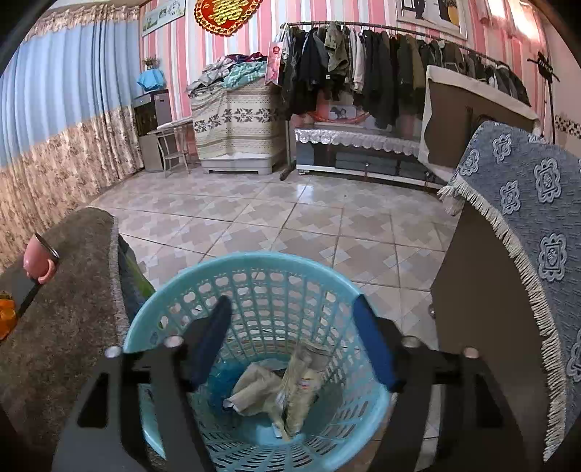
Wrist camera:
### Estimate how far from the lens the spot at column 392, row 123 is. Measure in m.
1.370

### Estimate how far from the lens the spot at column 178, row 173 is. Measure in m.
2.170

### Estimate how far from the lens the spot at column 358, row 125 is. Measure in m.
1.765

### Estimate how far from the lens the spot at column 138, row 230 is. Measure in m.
1.268

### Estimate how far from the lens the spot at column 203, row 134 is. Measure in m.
1.774

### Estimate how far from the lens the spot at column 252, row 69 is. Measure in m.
1.385

